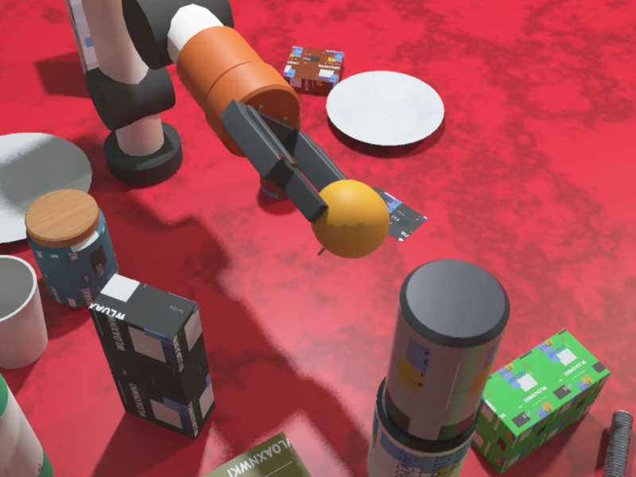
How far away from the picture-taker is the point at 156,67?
740 mm

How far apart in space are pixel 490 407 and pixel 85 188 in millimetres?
570

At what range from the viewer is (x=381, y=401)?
0.539m

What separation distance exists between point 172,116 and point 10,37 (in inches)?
13.53

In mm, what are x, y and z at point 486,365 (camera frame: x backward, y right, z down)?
(-458, 102, 77)

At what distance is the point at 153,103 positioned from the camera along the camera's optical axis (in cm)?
92.2

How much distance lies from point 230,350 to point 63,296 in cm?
19.8

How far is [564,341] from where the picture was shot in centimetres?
74.5

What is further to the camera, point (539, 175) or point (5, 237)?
point (539, 175)

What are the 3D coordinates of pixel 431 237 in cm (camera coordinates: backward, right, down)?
(-94.0, 14.1, -0.1)

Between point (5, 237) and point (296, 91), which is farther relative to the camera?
point (296, 91)

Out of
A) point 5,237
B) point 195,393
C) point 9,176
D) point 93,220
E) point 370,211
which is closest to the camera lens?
point 370,211

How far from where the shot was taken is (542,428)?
713 millimetres

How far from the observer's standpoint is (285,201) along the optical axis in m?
0.978

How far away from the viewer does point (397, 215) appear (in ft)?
3.160

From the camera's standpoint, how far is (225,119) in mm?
613

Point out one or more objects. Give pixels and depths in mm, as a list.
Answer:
- plate (385, 108): 1101 mm

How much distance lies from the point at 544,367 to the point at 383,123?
472mm
